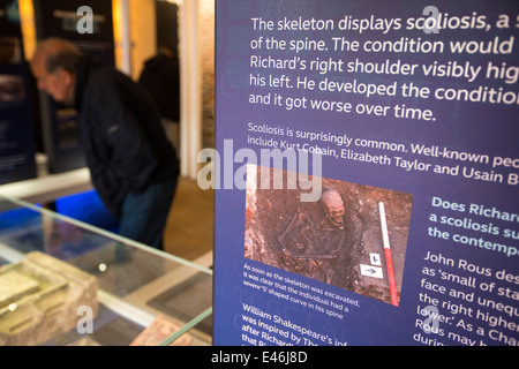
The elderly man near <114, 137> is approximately 0.41 m in width.
